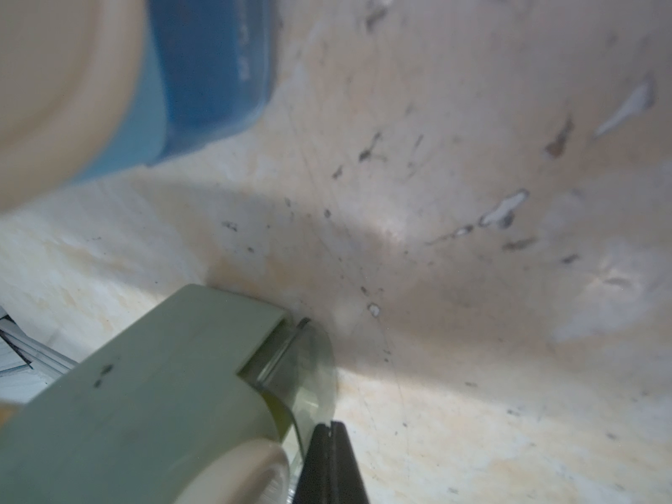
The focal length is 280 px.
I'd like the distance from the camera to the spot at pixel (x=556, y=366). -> Somewhere near 2.8 in.
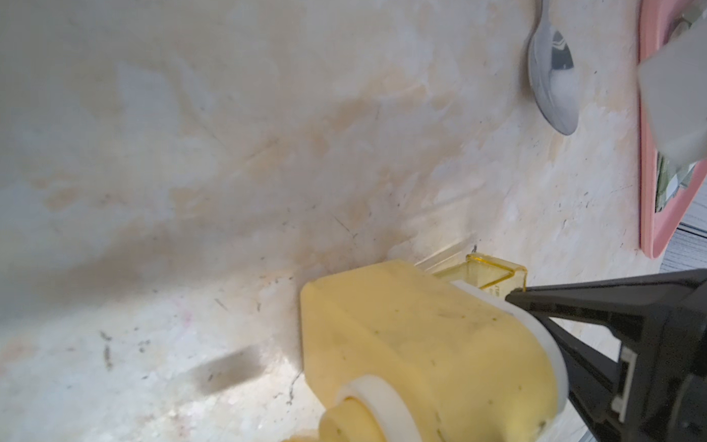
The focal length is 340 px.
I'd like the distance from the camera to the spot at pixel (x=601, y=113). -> Somewhere near 9.5 in.
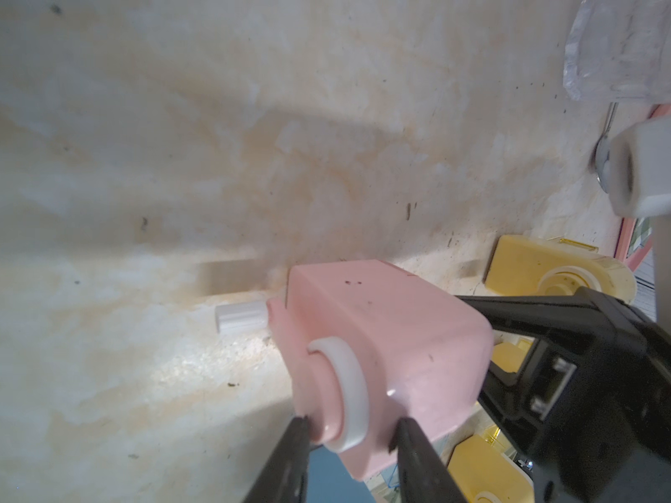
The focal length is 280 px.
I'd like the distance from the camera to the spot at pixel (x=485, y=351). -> Somewhere near 4.1 in.
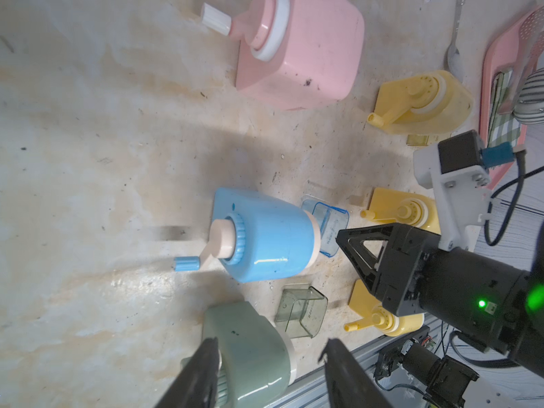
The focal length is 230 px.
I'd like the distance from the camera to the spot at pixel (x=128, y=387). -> Somewhere near 7.9 in.
